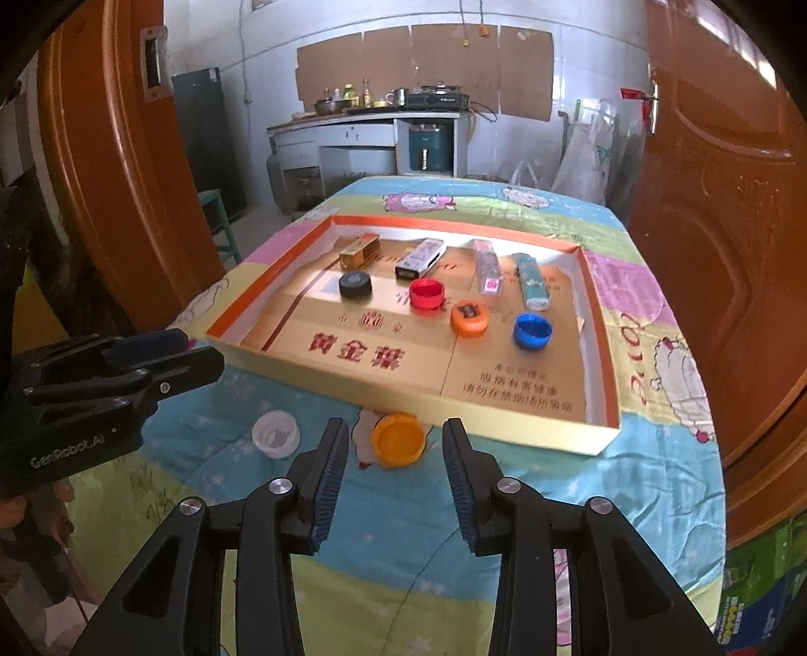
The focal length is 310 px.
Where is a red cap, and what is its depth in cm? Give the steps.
Pixel: (427, 292)
Endpoints: (409, 293), (444, 293)
Apparent size = 444 - 409 = 35 px
Actual size ≈ 3.1 cm
Distance from the camera = focal length × actual size / apparent size = 310 × 3.1 / 35 = 27.5 cm
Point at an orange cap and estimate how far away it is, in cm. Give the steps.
Pixel: (399, 438)
Endpoints: (375, 451), (422, 428)
Apparent size = √((422 - 375)² + (451 - 428)²) = 52 px
Actual size ≈ 3.0 cm
Distance from the camera = focal length × actual size / apparent size = 310 × 3.0 / 52 = 17.9 cm
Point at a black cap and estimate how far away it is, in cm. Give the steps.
Pixel: (354, 285)
Endpoints: (339, 287), (371, 282)
Apparent size = √((371 - 339)² + (287 - 282)²) = 32 px
Actual size ≈ 2.9 cm
Distance from the camera = focal length × actual size / apparent size = 310 × 2.9 / 32 = 28.1 cm
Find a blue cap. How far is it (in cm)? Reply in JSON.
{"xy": [530, 329], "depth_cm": 22.7}
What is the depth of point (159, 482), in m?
0.16
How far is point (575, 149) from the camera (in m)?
1.05
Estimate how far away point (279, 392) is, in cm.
21.4
